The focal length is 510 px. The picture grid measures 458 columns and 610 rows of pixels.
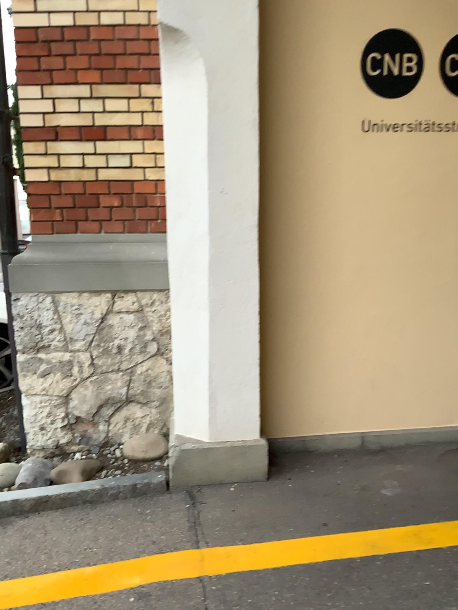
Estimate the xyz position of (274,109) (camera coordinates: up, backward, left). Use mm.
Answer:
(940, -2520, -230)

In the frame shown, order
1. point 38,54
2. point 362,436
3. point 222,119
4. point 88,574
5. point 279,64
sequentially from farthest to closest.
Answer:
point 362,436, point 38,54, point 279,64, point 222,119, point 88,574

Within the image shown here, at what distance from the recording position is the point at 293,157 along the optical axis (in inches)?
101

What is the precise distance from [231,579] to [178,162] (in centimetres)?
179

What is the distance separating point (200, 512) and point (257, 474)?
1.27ft

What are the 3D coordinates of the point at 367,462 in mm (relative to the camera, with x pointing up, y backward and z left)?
(-889, -2742, -754)

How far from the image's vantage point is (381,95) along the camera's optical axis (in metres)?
2.55

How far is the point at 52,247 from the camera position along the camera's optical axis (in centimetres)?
276

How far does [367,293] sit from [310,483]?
3.42 feet

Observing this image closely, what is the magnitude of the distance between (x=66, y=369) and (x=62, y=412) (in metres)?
0.26

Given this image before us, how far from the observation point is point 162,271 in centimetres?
281

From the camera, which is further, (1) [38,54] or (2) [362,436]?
(2) [362,436]

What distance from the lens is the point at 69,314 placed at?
9.17 feet

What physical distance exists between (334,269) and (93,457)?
5.49ft

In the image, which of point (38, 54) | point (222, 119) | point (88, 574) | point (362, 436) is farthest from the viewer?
point (362, 436)

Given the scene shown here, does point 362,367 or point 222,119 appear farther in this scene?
point 362,367

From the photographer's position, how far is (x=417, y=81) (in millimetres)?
2551

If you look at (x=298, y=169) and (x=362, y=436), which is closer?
(x=298, y=169)

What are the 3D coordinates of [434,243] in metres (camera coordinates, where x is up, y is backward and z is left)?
(0.30, -2.74, -1.11)

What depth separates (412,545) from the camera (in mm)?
2066

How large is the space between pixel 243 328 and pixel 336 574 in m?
1.10

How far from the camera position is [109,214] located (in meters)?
2.80

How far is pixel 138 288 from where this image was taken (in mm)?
2795
